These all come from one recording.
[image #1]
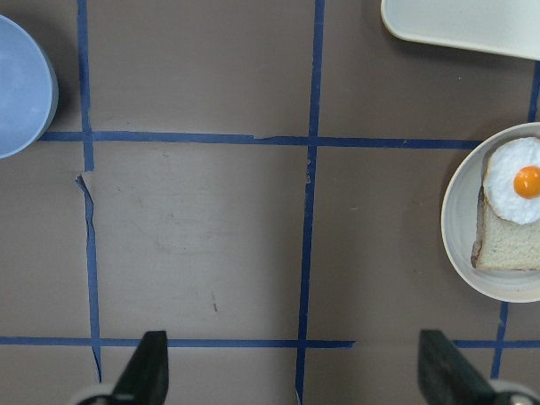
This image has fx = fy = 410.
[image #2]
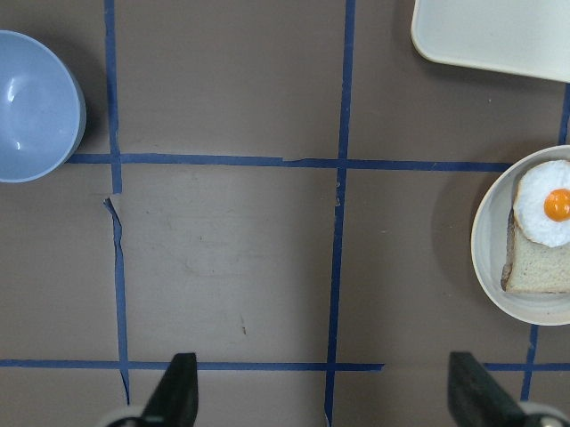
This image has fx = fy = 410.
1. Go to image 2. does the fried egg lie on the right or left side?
right
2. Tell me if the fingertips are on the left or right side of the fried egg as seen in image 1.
left
